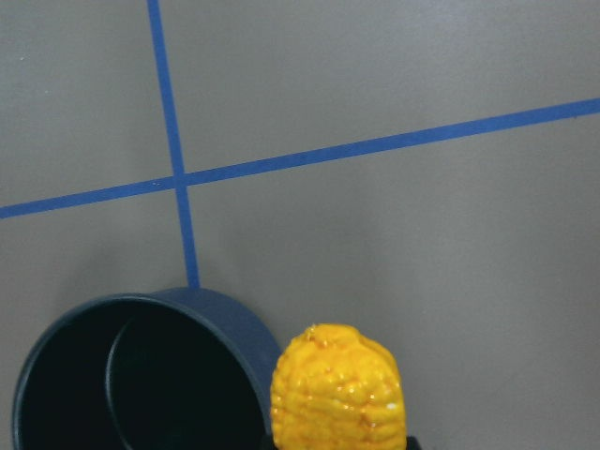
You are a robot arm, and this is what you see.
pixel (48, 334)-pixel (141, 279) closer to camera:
pixel (48, 334)
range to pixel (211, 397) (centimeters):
33.4
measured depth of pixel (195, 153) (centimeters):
34.7
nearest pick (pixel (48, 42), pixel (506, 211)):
pixel (506, 211)
